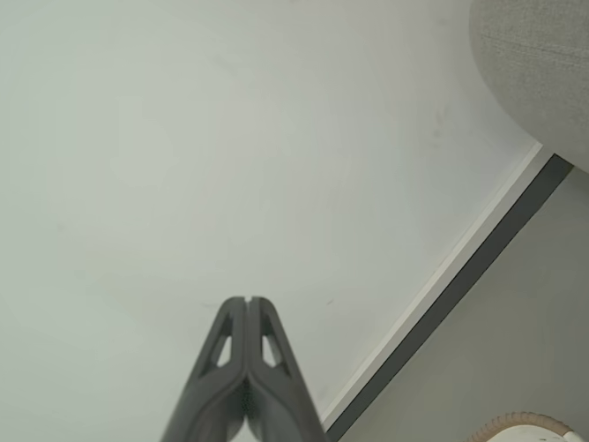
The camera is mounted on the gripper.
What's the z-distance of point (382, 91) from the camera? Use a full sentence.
The range from the camera to point (382, 91) is 55.6 cm.
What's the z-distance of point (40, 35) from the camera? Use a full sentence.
The range from the camera to point (40, 35) is 46.8 cm.
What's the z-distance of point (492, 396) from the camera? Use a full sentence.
The range from the camera to point (492, 396) is 59.6 cm.
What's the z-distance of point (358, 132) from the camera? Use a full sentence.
The range from the camera to point (358, 132) is 57.4 cm.
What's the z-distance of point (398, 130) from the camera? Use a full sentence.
The range from the camera to point (398, 130) is 58.1 cm.
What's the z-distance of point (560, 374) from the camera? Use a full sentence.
The range from the camera to point (560, 374) is 53.2 cm.
